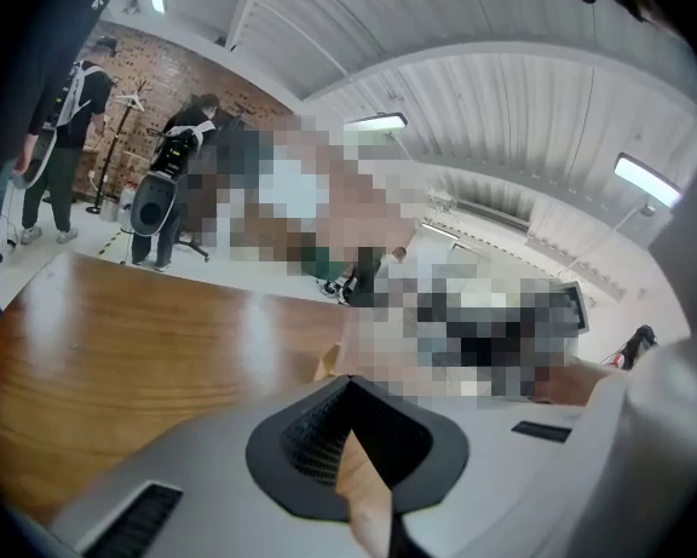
Is pixel (482, 160) nearer the camera than pixel (482, 257) is? Answer in JSON. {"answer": true}
Tell me how far into the scene pixel (291, 283) sits, measured from the camera. Report lengths in m. A rough figure will do. Answer in JSON. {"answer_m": 2.5}
which one closer to camera, pixel (209, 380) or pixel (454, 178)? Answer in JSON. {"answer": "pixel (209, 380)"}
What's the range from the camera to pixel (343, 110)? Report lengths in m. A rough figure will do. Answer in JSON. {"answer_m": 2.3}
How much distance lies between pixel (454, 178) and pixel (291, 283), point to point? Report lengths in m. A rough figure will do. Answer in JSON. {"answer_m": 3.2}
I want to know how far pixel (249, 281) is from the camera. Report lengths in m. A rough figure will do. Answer in JSON. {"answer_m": 2.0}
Give me the direct distance from pixel (482, 160) to pixel (482, 257). Report lengths in m. A rough figure will do. Answer in JSON. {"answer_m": 3.0}
